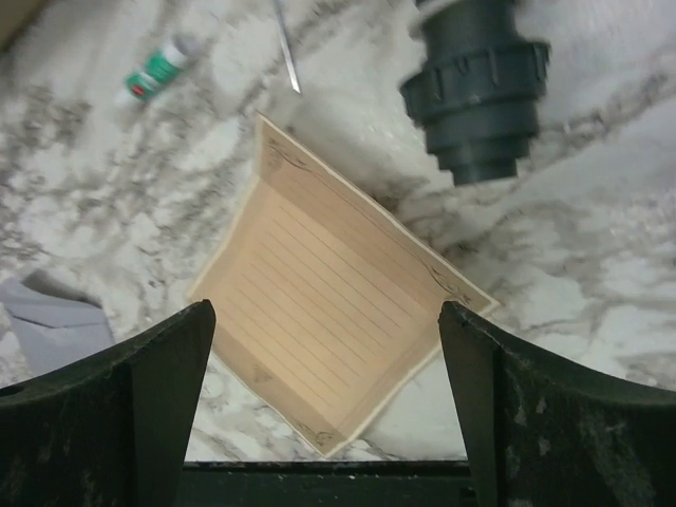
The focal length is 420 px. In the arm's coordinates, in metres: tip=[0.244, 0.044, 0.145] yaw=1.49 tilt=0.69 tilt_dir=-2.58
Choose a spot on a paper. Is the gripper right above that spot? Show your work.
Paper: pixel (327, 295)
Spot straight below the gripper: (414, 234)
Offset right in the image ~ -0.075 m
Offset up in the image ~ -0.065 m
Image right, in the arm's axes = (cos(yaw), sin(yaw)) = (cos(1.49), sin(1.49)) = (0.081, 0.997)
Image up, in the arm's axes = (-sin(yaw), cos(yaw)) = (-0.997, 0.081)
Move = offset right * image right + offset up * image up = -0.075 * (0.081, 0.997) + (-0.065) * (-0.997, 0.081) = (0.059, -0.080) m
New position = tip + move = (0.244, 0.044) + (0.059, -0.080) = (0.303, -0.036) m
Length of the move = sqrt(0.059**2 + (-0.080)**2) = 0.099 m
Lined up (within 0.02 m)? 0.099 >= 0.02, so no
